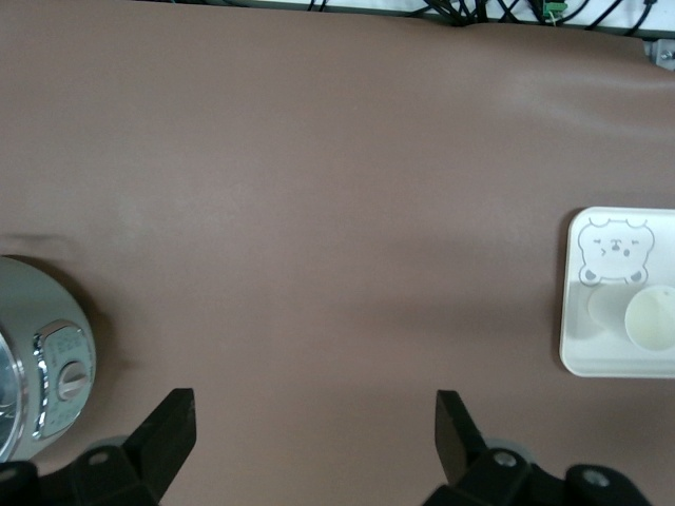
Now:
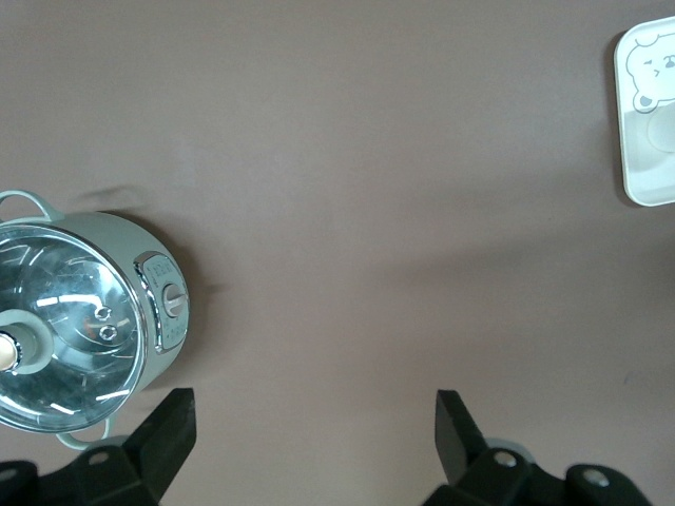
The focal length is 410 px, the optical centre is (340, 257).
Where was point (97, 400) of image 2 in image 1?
out of view
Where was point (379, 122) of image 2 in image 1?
[338, 235]
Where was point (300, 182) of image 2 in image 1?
[245, 276]
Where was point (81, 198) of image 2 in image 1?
[4, 237]
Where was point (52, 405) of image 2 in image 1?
out of view
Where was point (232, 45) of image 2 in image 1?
[209, 125]
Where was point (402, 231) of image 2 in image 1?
[338, 347]
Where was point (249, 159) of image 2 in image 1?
[198, 240]
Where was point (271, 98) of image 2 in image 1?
[236, 186]
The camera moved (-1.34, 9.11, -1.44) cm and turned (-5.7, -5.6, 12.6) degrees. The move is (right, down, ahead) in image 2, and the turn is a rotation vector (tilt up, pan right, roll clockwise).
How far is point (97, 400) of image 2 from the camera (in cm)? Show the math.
Match in image 1: out of view, so can't triangulate
Estimated depth ~ 49.3 cm
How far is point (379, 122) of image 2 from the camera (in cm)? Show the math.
Match in image 1: (338, 235)
Lens distortion: small
Without the rotation = (338, 235) rotated by (5.7, 5.6, -12.6) degrees = (369, 190)
Parallax in y = 190 - 122 = 68 px
Pixels from centre = 190 - 257 = -67 px
Depth = (focal length * move down - pixels from centre * move ahead) / parallax = (410 * 9.11 - (-67) * (-1.44)) / 68 = (3735.1 - 96.48) / 68 = 3638.62 / 68 = 53.5 cm
